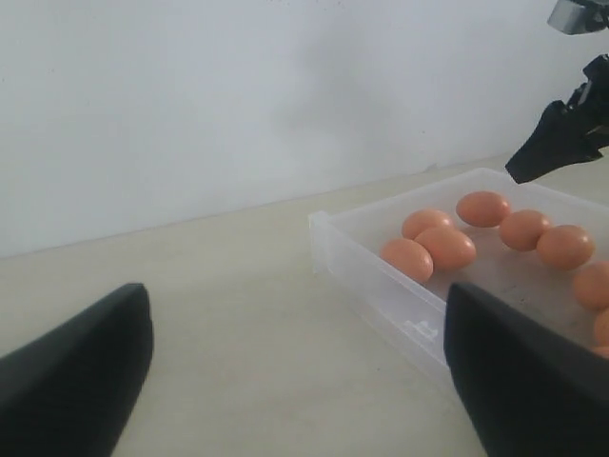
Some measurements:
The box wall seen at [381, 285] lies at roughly 399 millimetres from the camera.
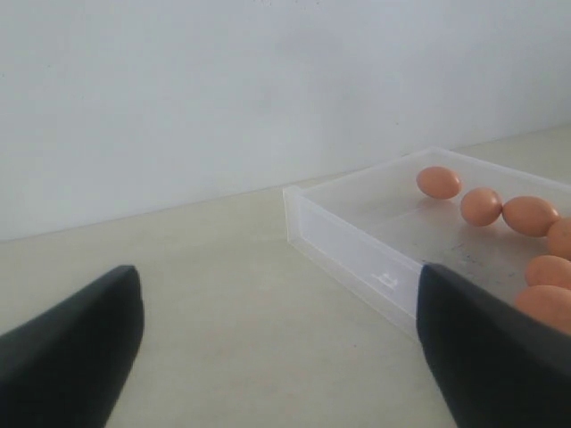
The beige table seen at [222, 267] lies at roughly 513 millimetres from the camera.
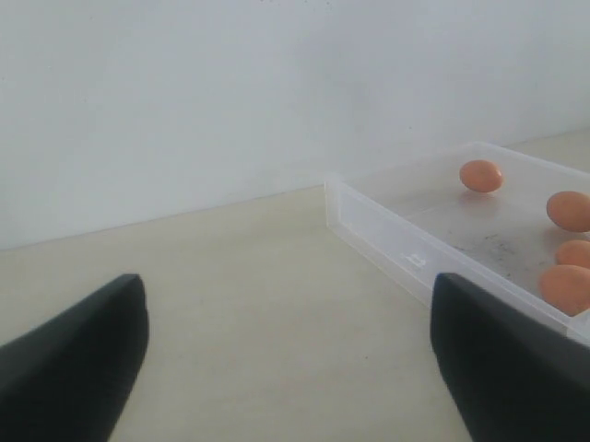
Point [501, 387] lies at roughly 84 millimetres from the camera.
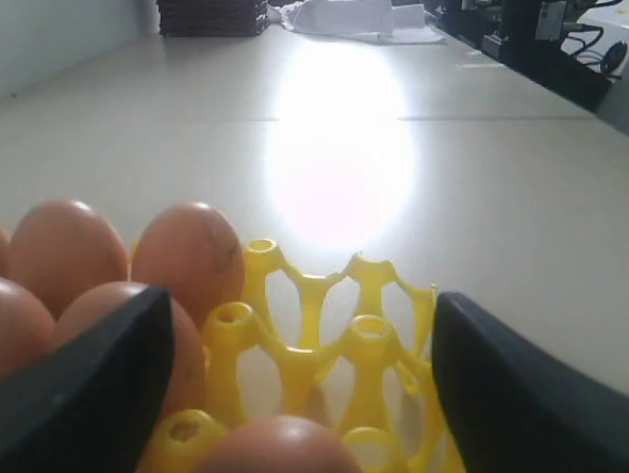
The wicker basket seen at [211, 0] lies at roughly 1129 millimetres from the camera.
